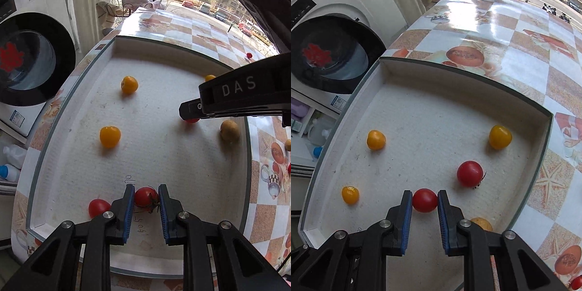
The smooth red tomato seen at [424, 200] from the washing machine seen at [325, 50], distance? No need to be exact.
578 millimetres.
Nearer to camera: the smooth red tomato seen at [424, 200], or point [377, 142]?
The smooth red tomato seen at [424, 200].
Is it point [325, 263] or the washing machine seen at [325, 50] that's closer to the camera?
Point [325, 263].
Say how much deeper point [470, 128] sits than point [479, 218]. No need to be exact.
36 millimetres.
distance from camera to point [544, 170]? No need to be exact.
122 millimetres.
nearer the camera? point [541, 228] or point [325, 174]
Point [541, 228].
